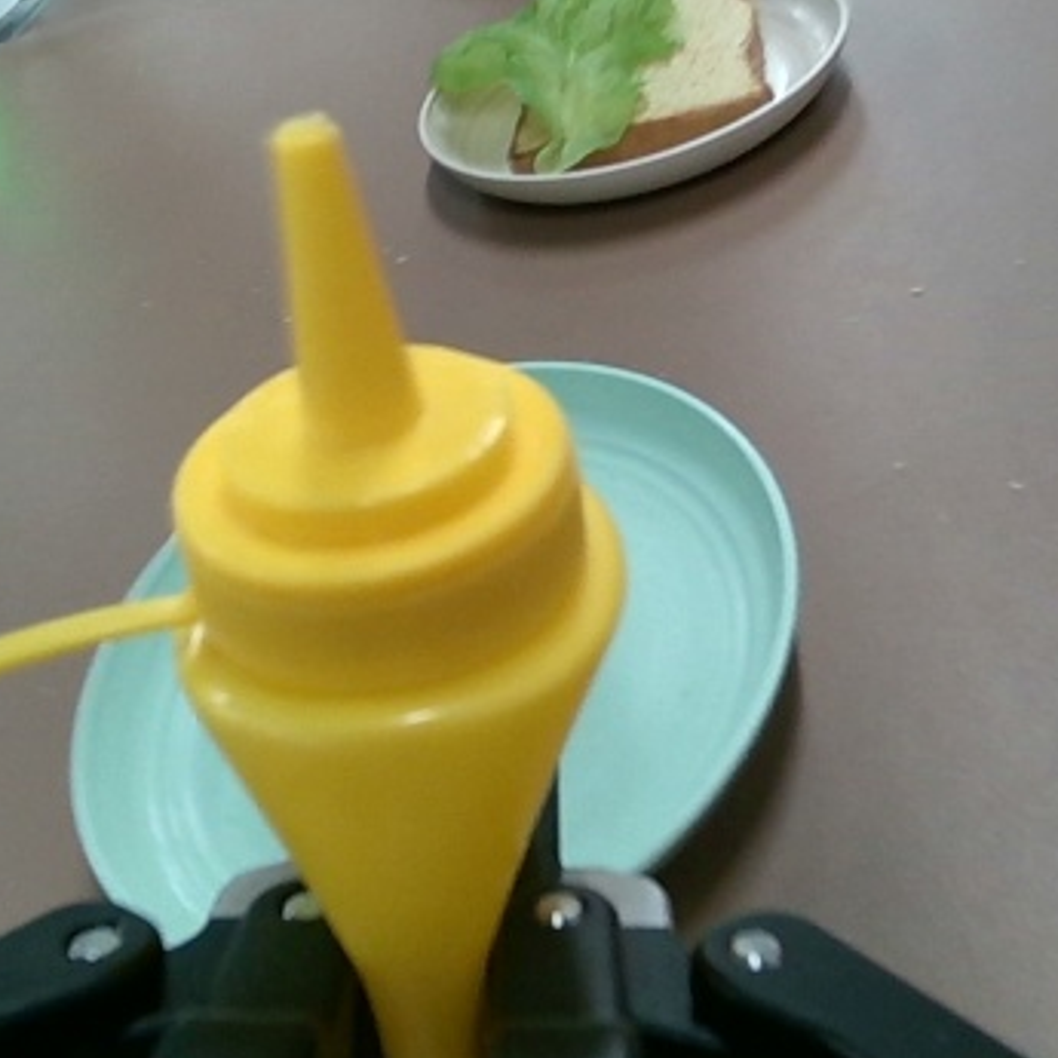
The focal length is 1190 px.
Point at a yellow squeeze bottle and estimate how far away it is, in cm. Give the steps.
Position in the image: (400, 547)
Opposite edges: (189, 571), (588, 683)
Size in the image = √((588 - 189)² + (683 - 571)²) = 414 px
Physical size ≈ 3.4 cm
Distance = focal length · physical size / size in the image = 1190 · 3.4 / 414 = 9.8 cm
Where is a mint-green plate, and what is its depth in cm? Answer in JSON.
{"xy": [167, 823], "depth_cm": 29.9}
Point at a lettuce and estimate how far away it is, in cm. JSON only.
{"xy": [578, 50], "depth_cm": 53.5}
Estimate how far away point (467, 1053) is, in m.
0.119
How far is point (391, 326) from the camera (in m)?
0.095
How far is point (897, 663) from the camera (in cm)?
28.9
